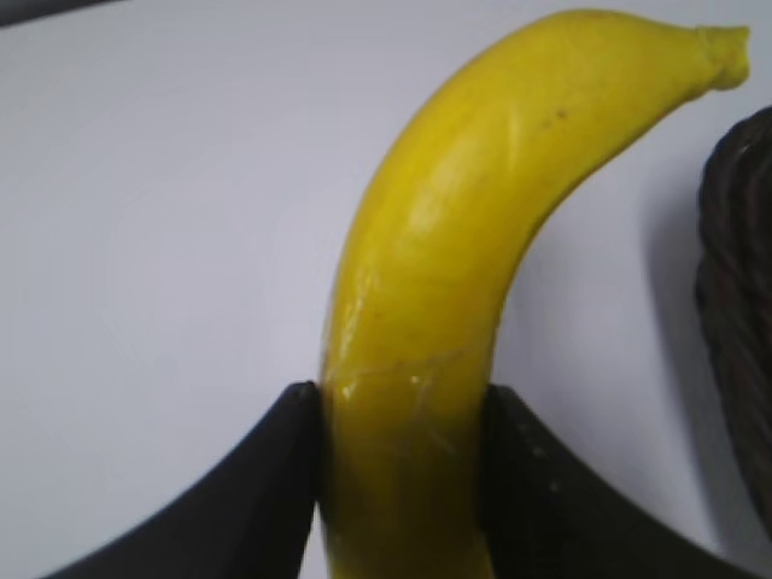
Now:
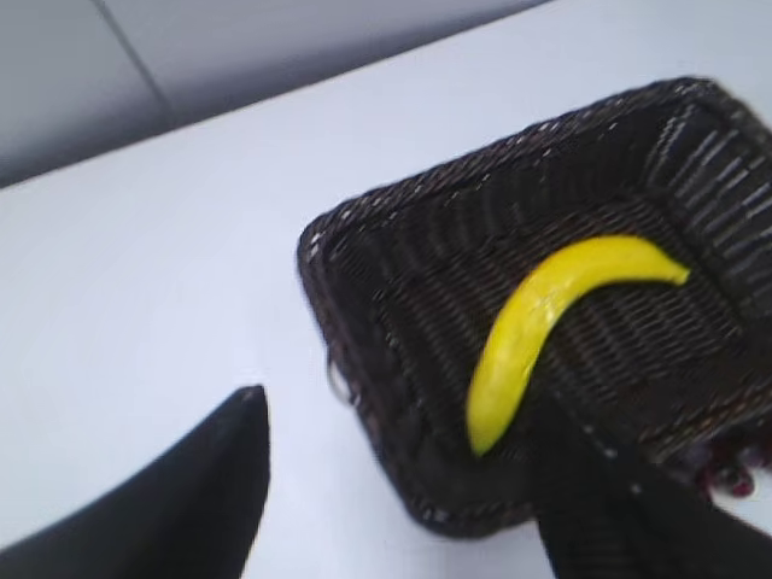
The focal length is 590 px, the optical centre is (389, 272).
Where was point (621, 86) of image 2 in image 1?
out of view
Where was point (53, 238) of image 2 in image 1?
[193, 175]
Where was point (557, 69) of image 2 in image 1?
out of view
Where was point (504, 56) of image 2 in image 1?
out of view
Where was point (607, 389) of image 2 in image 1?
out of view
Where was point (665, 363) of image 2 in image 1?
out of view
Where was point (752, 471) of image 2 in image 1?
out of view
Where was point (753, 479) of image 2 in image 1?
out of view
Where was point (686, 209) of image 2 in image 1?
out of view
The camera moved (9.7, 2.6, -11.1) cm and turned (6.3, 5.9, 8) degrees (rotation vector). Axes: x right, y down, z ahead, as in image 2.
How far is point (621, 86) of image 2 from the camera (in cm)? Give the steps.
In image 1: out of view, so can't triangulate
Estimated depth ≈ 45.8 cm
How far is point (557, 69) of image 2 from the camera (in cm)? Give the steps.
In image 1: out of view, so can't triangulate
Estimated depth ≈ 46.6 cm
